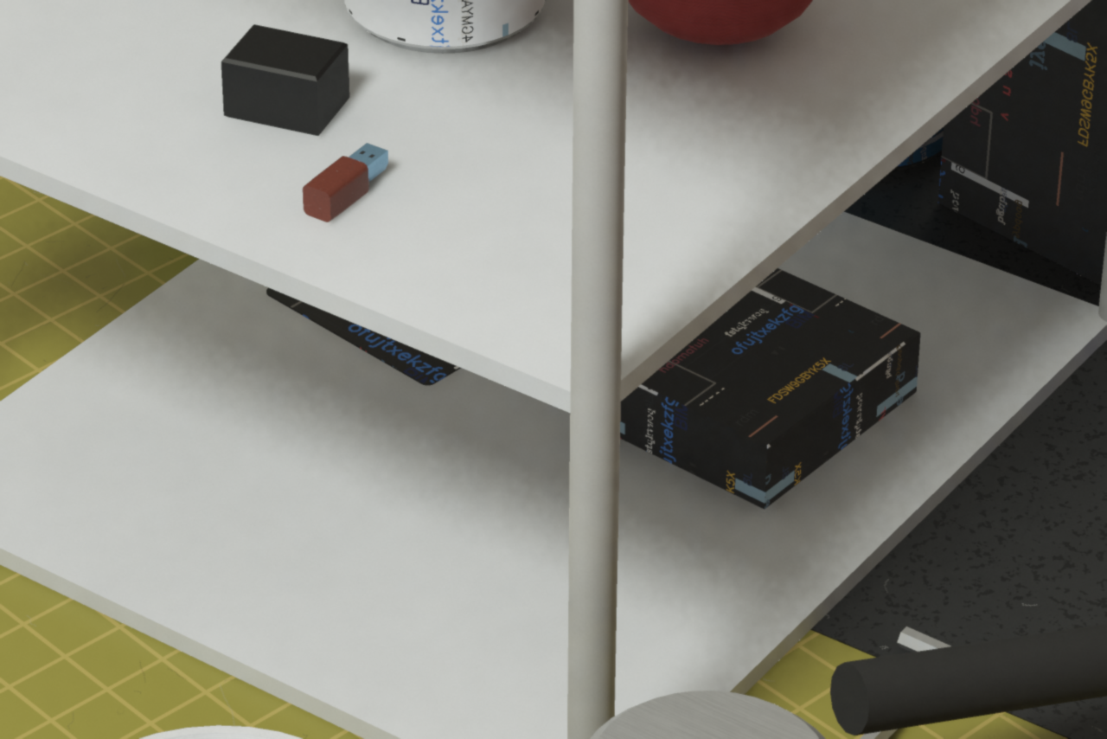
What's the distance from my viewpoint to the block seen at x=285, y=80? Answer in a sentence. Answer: The block seen at x=285, y=80 sits 1.20 m from the camera.
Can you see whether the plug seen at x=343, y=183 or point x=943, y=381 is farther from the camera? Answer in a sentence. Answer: In terms of distance to the camera, between the plug seen at x=343, y=183 and point x=943, y=381 the larger belongs to point x=943, y=381.
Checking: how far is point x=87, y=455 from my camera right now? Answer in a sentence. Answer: The camera is separated from point x=87, y=455 by 1.35 m.
